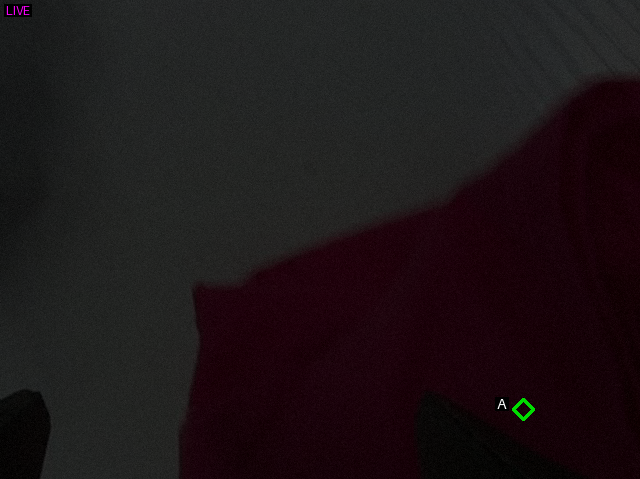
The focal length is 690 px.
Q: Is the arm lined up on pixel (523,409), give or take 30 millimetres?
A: no
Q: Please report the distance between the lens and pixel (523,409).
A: 176 millimetres
